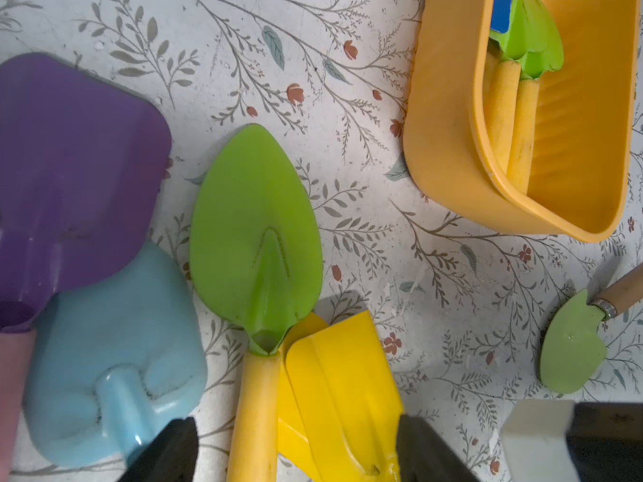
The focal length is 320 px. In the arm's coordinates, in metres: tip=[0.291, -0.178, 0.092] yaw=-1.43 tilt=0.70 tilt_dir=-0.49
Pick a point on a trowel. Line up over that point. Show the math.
Trowel: pixel (574, 351)
Going straight down, the gripper lands at: (222, 368)
Offset right in the picture ≈ 0.321 m
Offset up in the picture ≈ -0.019 m, ignoring height (the point only appears above the landing spot because of the viewpoint)
Picture right, in the arm's axes = (cos(yaw), sin(yaw)) = (cos(-1.43), sin(-1.43)) = (0.140, -0.990)
Picture up, in the arm's axes = (-sin(yaw), cos(yaw)) = (0.990, 0.140)
Move = offset right × picture right + offset up × picture up = 0.321 × (0.140, -0.990) + (-0.019) × (0.990, 0.140) = (0.026, -0.320) m
Goal = tip + move = (0.291, -0.178) + (0.026, -0.320) = (0.317, -0.498) m
Length of the move = √(0.026² + (-0.320)²) = 0.321 m
Lined up already (within 0.02 m)? 0.321 ≥ 0.02, so no
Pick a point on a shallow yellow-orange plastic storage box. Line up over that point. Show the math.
Shallow yellow-orange plastic storage box: pixel (571, 203)
Going straight down, the gripper lands at: (222, 368)
Offset right in the picture ≈ 0.256 m
Offset up in the picture ≈ 0.096 m
Picture right, in the arm's axes = (cos(yaw), sin(yaw)) = (cos(-1.43), sin(-1.43)) = (0.140, -0.990)
Picture up, in the arm's axes = (-sin(yaw), cos(yaw)) = (0.990, 0.140)
Move = offset right × picture right + offset up × picture up = 0.256 × (0.140, -0.990) + 0.096 × (0.990, 0.140) = (0.131, -0.240) m
Goal = tip + move = (0.291, -0.178) + (0.131, -0.240) = (0.422, -0.418) m
Length of the move = √(0.131² + (-0.240)²) = 0.273 m
Lined up already (within 0.02 m)? 0.273 ≥ 0.02, so no
